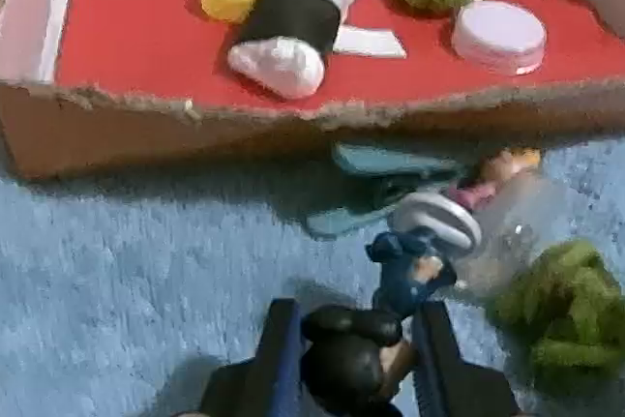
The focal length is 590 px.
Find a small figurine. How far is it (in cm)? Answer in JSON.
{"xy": [372, 350], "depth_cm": 11.0}
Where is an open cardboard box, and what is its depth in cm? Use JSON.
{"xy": [260, 136], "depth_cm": 16.0}
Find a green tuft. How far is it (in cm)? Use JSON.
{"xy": [568, 321], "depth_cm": 14.9}
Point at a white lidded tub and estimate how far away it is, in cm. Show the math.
Location: (499, 40)
Edge pixels: (452, 25), (544, 48)
Span in pixels = sqrt((544 - 452)**2 + (48 - 25)**2) = 95 px
Actual span ~ 3.9 cm
Distance = focal length * actual span / span in pixels = 590 * 3.9 / 95 = 24.2 cm
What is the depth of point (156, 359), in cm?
14.2
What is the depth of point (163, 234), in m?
0.166
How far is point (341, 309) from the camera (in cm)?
11.7
